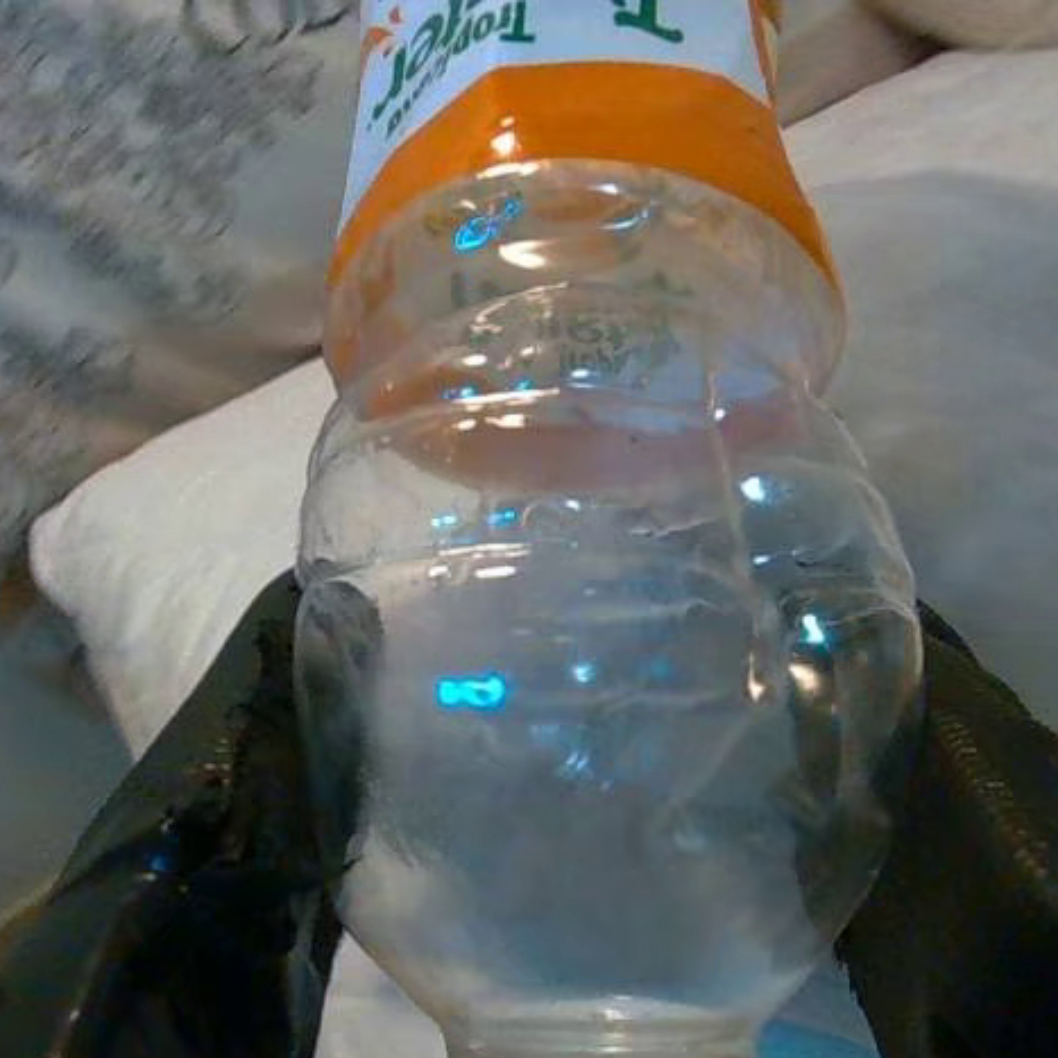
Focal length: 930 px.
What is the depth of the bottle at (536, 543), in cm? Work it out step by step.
True span ~ 5.1 cm
Edge pixels: (302, 543), (898, 543)
Span in pixels = 898 - 302 = 596 px
Depth = focal length * true span / span in pixels = 930 * 5.1 / 596 = 8.0 cm
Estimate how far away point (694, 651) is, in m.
0.068
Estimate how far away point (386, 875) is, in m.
0.075
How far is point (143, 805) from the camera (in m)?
0.065
